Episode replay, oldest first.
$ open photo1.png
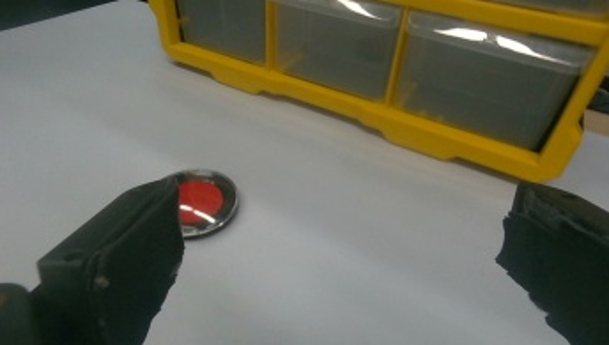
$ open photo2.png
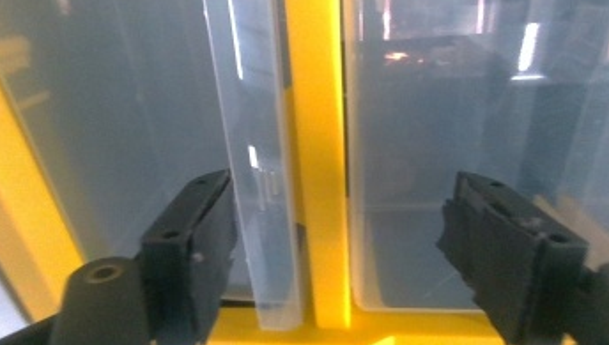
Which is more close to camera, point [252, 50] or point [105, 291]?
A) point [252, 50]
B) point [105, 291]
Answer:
B
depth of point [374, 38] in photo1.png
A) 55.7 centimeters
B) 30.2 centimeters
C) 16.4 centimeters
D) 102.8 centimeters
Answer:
B
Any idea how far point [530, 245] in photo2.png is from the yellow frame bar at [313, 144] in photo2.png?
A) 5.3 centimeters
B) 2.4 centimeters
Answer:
A
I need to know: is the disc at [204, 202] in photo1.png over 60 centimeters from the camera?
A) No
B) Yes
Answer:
A
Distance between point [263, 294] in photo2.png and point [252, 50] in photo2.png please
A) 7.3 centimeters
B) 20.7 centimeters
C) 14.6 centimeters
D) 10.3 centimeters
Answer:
A
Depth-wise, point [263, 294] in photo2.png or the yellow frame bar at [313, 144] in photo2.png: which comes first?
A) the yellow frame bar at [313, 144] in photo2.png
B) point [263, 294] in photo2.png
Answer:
A
